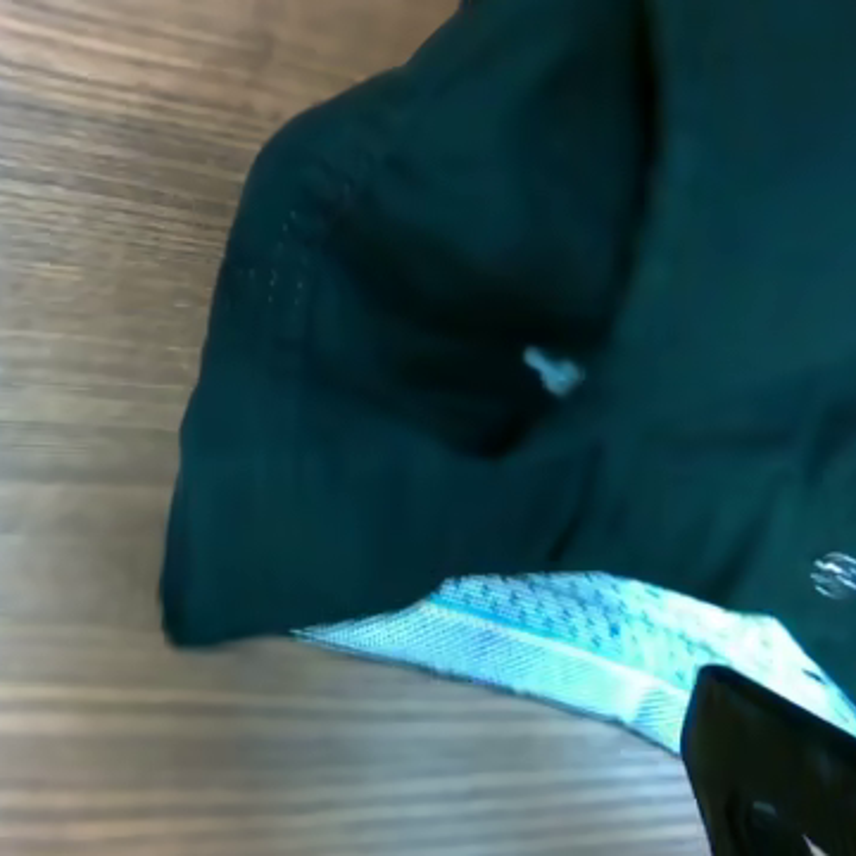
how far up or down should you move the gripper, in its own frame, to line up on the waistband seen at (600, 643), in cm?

9 cm down

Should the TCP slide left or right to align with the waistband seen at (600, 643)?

right

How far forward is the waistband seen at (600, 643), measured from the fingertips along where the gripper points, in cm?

12 cm

